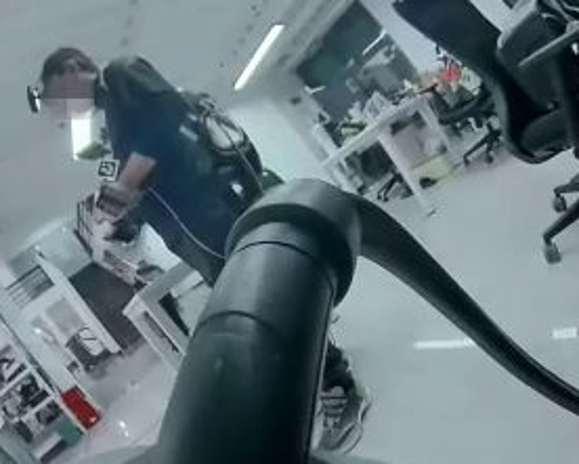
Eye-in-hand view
From where the picture was taken, the spot at [26, 334] is about 2.9 m away.
Of the spot at [456, 135] and the spot at [395, 383], the lower depth value goes to the spot at [395, 383].
From the lens, the spot at [380, 74] is about 3.7 m away.
In camera coordinates, the spot at [256, 118] has a depth of 4.7 m.
The camera's distance to the spot at [418, 177] comes out to 3.2 m.
The camera sees the spot at [131, 11] at a depth of 2.4 m.
